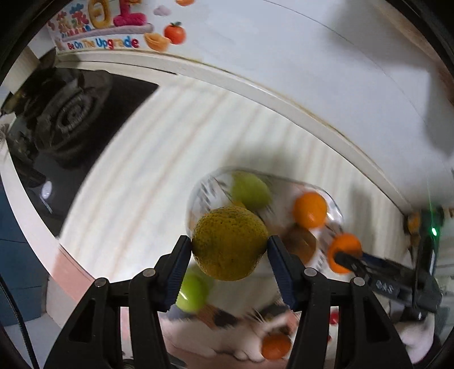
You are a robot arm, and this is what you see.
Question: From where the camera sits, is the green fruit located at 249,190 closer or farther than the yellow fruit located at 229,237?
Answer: farther

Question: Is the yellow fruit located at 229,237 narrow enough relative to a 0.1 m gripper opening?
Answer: yep

